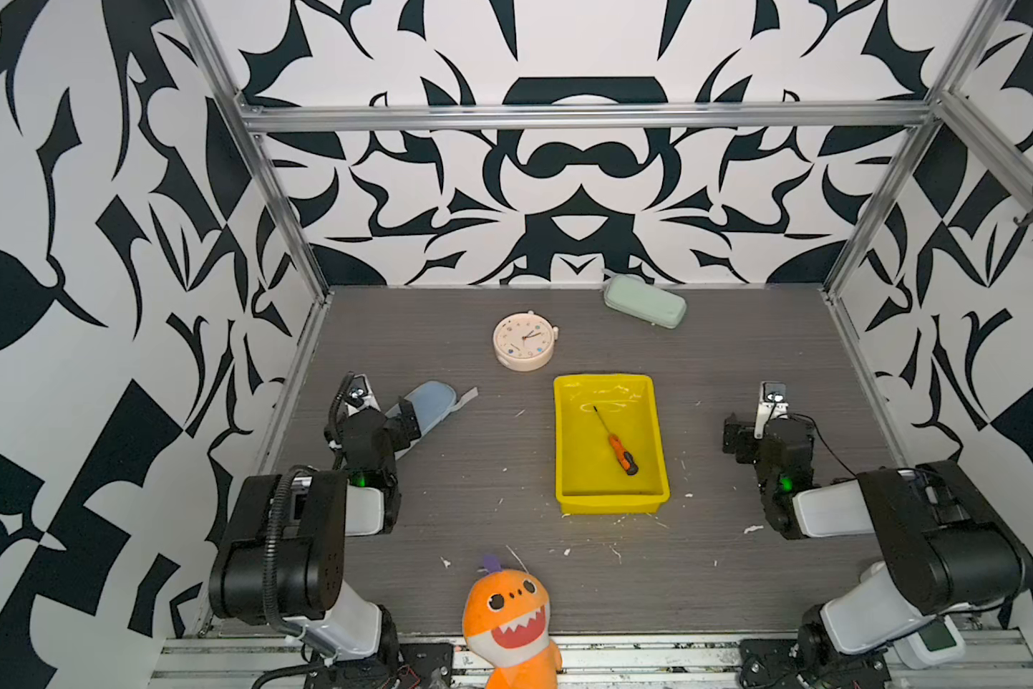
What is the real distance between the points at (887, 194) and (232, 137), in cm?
122.9
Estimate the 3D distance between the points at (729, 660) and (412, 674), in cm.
44.1
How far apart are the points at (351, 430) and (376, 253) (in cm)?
57.9
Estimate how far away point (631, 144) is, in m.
1.027
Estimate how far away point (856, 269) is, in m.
1.199
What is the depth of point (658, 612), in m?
0.808
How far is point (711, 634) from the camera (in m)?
0.790
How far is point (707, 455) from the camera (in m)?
0.962
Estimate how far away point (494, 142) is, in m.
1.012
